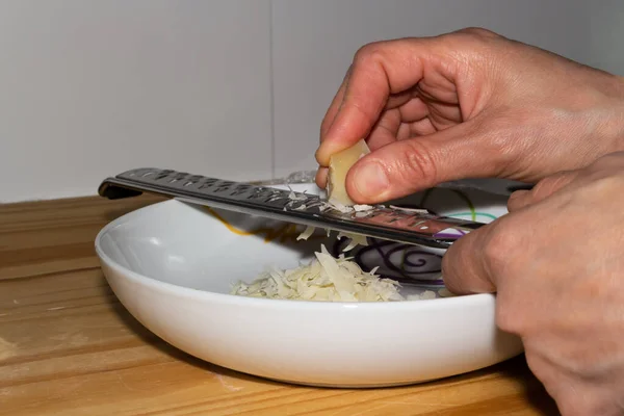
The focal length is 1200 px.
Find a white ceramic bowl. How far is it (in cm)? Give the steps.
Position in the image: (292, 332)
Edges: (102, 263), (520, 347)
Size in pixels = sqrt((520 - 102)^2 + (347 - 263)^2) = 426 px
True size: about 18.1 cm
Distance from the camera = focal length * true size / size in pixels = 1200 * 18.1 / 426 = 51.0 cm
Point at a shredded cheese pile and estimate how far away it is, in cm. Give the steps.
Position in the image: (322, 283)
Edges: (237, 283), (399, 285)
Size in pixels = sqrt((399 - 237)^2 + (285 - 283)^2) = 162 px
True size: about 7.9 cm
Distance from the camera = focal length * true size / size in pixels = 1200 * 7.9 / 162 = 58.5 cm
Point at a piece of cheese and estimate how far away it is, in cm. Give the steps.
Position in the image: (341, 172)
Edges: (332, 201), (361, 139)
Size in pixels = sqrt((361 - 332)^2 + (201 - 139)^2) = 68 px
True size: about 3.6 cm
Distance from the camera = focal length * true size / size in pixels = 1200 * 3.6 / 68 = 63.5 cm
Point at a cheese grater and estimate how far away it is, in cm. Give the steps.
Position in the image: (292, 208)
Edges: (105, 180), (483, 224)
Size in pixels = sqrt((483 - 105)^2 + (224 - 180)^2) = 381 px
True size: about 19.2 cm
Distance from the camera = focal length * true size / size in pixels = 1200 * 19.2 / 381 = 60.5 cm
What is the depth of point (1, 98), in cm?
86.2
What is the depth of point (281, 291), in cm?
59.1
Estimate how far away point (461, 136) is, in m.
0.630
